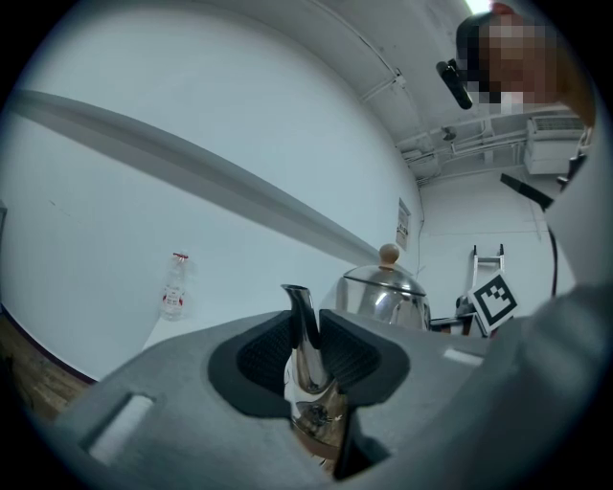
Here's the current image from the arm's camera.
As seen in the photo, which lies farther from the camera: the spot at (341,121) or the spout? Format: JSON
Answer:
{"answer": "spot at (341,121)"}
checking depth order, the spot at (334,343) or the spot at (403,248) nearer the camera? Format: JSON
Answer:
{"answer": "spot at (334,343)"}
